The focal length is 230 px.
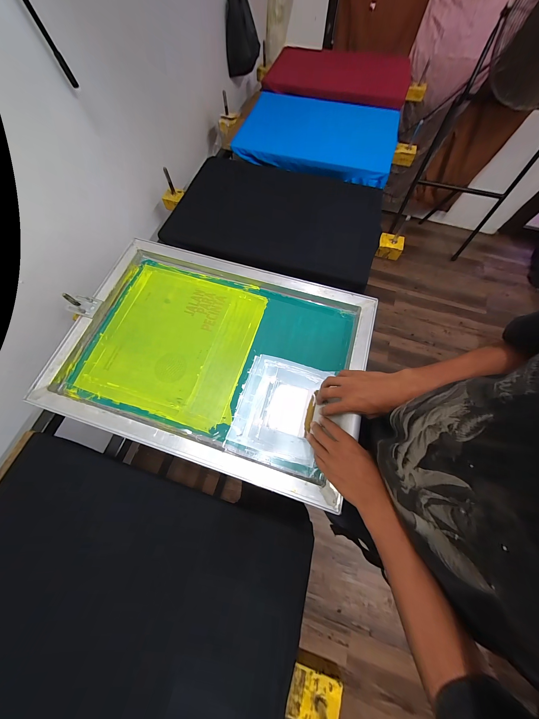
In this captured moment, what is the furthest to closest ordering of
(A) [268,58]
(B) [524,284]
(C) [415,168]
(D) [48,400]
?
(B) [524,284], (C) [415,168], (A) [268,58], (D) [48,400]

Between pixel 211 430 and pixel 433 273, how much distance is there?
198.5 cm

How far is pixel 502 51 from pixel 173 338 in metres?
2.024

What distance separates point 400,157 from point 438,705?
1.306m

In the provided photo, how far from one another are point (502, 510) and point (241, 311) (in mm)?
522

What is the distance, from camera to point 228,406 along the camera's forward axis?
488 millimetres

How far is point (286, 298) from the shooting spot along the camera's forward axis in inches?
22.86

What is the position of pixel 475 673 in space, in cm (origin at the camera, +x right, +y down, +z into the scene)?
(18.5, 28.0, 20.2)

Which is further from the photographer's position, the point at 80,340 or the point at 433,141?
the point at 433,141

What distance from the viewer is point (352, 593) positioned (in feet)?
3.377

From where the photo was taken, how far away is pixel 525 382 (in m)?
0.187

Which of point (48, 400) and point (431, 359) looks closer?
point (48, 400)

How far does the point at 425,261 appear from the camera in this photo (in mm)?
1732

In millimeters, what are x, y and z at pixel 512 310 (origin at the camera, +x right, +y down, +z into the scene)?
(1717, -343, 1599)

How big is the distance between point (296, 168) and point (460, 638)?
3.627ft

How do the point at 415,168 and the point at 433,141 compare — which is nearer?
the point at 433,141

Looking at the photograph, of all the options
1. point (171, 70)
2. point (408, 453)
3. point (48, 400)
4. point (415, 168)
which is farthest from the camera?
point (415, 168)

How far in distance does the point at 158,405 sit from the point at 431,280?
6.460 feet

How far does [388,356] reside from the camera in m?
1.449

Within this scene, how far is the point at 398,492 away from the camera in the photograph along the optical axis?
0.861ft

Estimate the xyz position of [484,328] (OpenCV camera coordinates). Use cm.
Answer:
(147.3, -21.2, 154.8)

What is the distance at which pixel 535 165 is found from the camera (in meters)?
1.380

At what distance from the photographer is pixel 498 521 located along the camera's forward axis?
162 mm
